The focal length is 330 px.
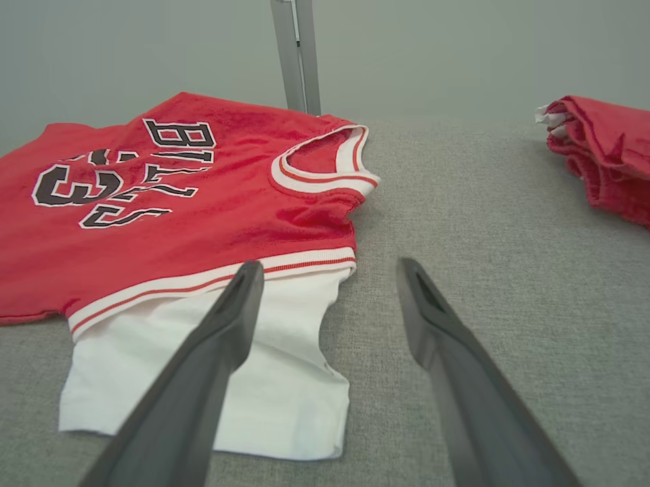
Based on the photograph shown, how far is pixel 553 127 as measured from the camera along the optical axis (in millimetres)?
274

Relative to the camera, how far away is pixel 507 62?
63.0 centimetres

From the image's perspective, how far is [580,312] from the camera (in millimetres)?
175

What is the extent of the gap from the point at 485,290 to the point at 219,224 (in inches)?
6.62

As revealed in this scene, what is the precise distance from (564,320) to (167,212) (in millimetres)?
269

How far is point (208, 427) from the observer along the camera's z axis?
0.222 feet

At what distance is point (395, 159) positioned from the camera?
11.89 inches

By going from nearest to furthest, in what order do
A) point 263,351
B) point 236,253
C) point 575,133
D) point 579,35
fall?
1. point 263,351
2. point 236,253
3. point 575,133
4. point 579,35

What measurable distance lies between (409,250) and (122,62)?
2.649 ft

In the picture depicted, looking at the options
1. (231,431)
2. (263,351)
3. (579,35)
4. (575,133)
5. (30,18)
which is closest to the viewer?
(231,431)

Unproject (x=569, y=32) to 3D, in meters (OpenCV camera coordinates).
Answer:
(0.435, -0.377, 0.583)

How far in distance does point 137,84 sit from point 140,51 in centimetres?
7.5

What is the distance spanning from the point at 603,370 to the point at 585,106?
0.596 ft

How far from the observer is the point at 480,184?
10.29 inches

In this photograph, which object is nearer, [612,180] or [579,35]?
[612,180]

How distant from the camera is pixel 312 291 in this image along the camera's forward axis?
0.593 ft

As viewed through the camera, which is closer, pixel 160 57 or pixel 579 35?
pixel 579 35

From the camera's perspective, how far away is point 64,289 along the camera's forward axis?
0.638 ft

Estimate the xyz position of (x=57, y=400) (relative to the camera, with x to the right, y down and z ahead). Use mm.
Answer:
(-136, 80, 162)

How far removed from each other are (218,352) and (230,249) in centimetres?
13.9

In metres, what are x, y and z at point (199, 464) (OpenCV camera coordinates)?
(-0.024, 0.043, 0.064)

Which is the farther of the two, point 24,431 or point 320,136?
point 320,136

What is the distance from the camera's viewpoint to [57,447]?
5.81 inches
